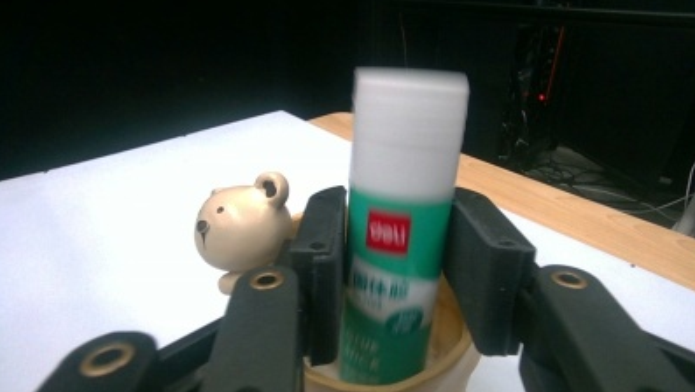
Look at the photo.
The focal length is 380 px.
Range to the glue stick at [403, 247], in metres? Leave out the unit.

0.085

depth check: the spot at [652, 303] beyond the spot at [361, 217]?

yes

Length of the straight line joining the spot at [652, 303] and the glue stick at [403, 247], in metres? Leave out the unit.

0.199

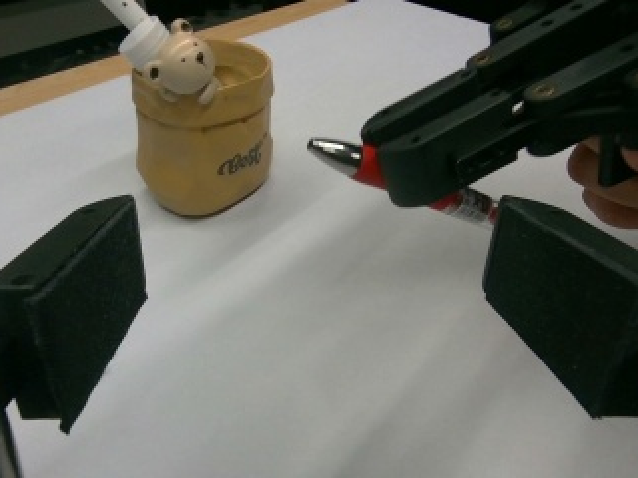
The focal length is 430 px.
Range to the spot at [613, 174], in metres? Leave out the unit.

0.147

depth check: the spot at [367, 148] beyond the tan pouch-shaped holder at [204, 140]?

no

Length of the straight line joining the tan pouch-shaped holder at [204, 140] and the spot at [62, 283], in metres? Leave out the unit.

0.165

